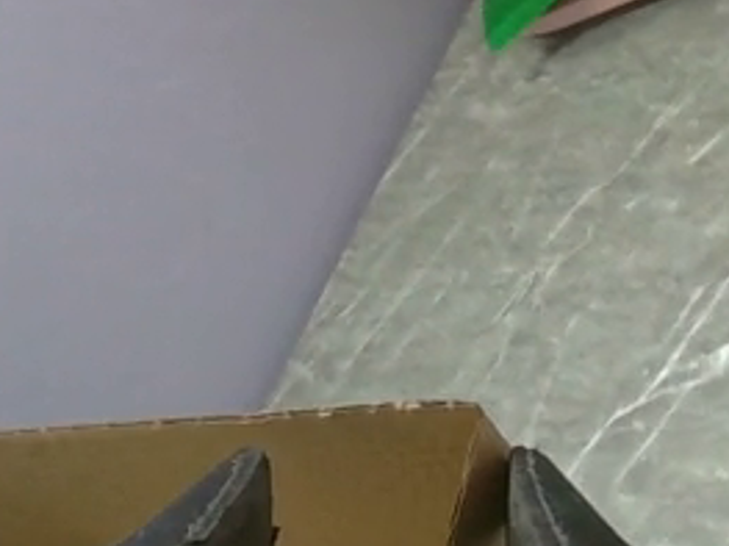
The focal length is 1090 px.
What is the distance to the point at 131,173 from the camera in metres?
0.799

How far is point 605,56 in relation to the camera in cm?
70.5

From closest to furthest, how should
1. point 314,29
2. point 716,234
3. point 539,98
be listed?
point 716,234 < point 539,98 < point 314,29

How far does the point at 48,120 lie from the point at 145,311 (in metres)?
0.151

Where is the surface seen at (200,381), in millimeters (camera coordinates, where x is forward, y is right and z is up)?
(839, -124, -84)

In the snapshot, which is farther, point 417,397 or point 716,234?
point 417,397

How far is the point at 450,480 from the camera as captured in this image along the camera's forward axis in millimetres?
160

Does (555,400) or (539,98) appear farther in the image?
(539,98)

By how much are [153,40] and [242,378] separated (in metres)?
0.261

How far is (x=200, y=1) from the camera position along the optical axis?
2.669 ft

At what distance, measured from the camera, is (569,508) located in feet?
0.381

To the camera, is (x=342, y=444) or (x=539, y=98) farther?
(x=539, y=98)

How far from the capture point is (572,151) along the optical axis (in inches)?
26.87

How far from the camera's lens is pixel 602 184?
25.35 inches

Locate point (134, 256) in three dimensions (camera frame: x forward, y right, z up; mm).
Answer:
(805, -166, 11)

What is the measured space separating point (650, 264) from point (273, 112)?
370 millimetres

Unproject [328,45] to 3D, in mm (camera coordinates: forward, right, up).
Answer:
(869, -27, 177)

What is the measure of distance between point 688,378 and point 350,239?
0.379 m

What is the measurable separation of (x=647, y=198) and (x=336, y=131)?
33.3 centimetres

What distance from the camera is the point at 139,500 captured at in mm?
187

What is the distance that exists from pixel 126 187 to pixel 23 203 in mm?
73

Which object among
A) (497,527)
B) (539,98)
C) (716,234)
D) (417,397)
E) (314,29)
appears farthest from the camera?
(314,29)

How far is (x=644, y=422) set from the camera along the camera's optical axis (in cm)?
52.7
